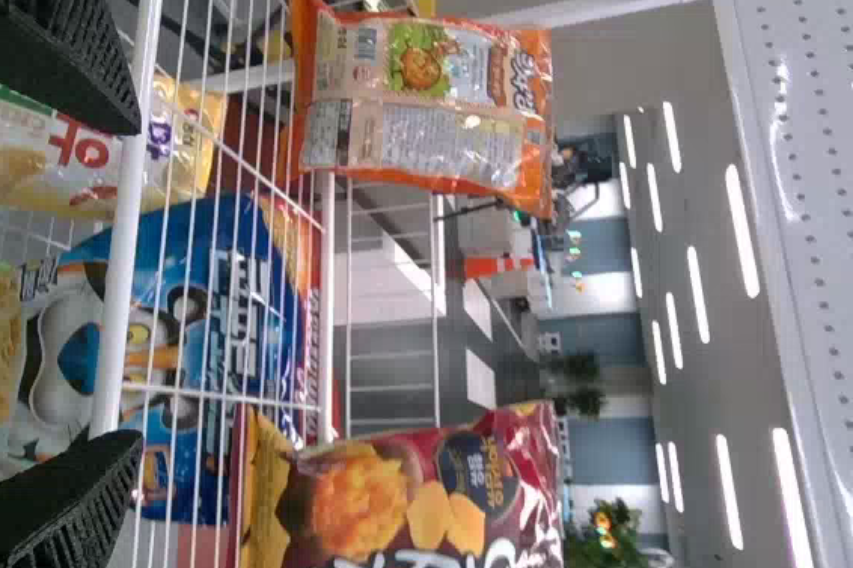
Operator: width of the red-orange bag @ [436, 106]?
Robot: 13.6 centimeters.
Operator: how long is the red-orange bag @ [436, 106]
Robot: 21.5 centimeters.
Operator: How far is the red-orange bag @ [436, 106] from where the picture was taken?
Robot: 47.2 centimeters.
